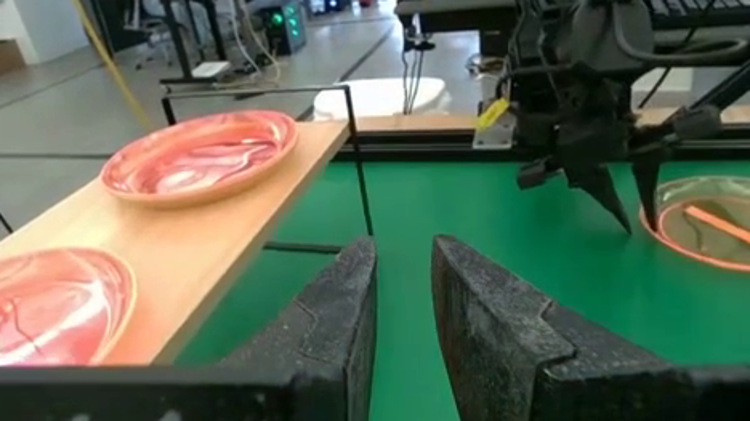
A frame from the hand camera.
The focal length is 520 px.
- fingertips → the pink plate at pixel (x=205, y=157) (mm): 349
